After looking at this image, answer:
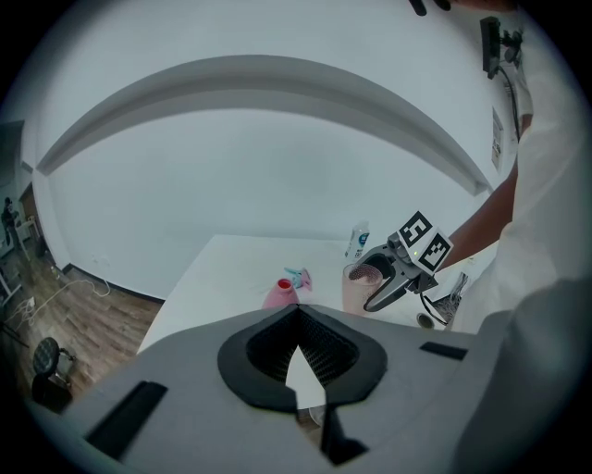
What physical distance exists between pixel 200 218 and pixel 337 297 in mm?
700

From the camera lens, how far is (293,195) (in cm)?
62.1

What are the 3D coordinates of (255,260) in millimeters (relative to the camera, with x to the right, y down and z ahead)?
(-148, 82, 484)

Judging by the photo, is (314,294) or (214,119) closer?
(314,294)

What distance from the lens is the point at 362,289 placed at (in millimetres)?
230

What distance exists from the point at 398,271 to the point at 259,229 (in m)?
0.595

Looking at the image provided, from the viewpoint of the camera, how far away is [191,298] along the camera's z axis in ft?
0.962

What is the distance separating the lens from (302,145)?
531 mm

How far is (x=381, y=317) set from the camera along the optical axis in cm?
32.1

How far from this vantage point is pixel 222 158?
1.684 ft

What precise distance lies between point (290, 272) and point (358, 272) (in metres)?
0.221

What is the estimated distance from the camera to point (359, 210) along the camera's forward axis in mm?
685

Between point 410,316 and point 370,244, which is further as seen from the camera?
point 370,244

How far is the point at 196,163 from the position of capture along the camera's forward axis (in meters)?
0.502

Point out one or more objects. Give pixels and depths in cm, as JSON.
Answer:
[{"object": "container", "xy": [279, 294], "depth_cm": 20.7}, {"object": "cup", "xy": [357, 286], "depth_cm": 23.5}]

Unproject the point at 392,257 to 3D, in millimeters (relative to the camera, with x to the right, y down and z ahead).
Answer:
(194, 41, 248)

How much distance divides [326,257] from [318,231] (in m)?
0.189

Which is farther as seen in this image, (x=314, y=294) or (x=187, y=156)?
(x=187, y=156)
